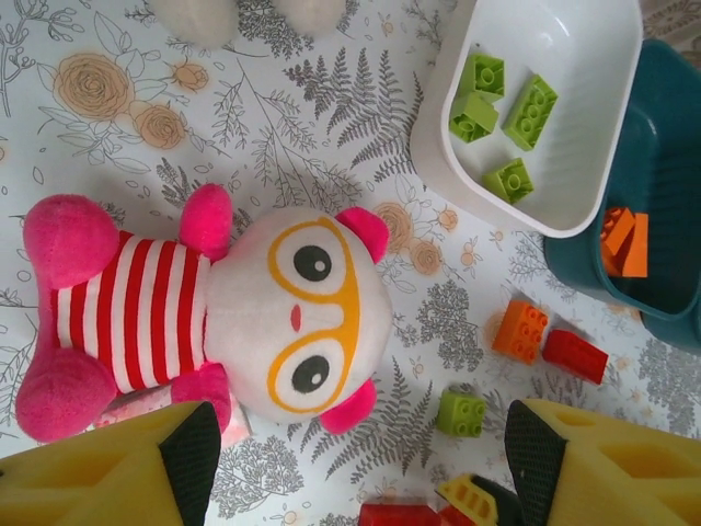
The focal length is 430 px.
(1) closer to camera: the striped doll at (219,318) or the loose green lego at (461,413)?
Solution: the striped doll
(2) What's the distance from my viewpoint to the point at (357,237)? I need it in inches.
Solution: about 10.4 inches
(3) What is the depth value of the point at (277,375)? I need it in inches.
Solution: about 8.6 inches
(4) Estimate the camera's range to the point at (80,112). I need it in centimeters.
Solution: about 24.7 centimeters
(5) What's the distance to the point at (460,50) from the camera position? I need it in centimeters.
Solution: about 28.9 centimeters
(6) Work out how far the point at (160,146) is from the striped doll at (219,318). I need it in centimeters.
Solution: about 12.7 centimeters
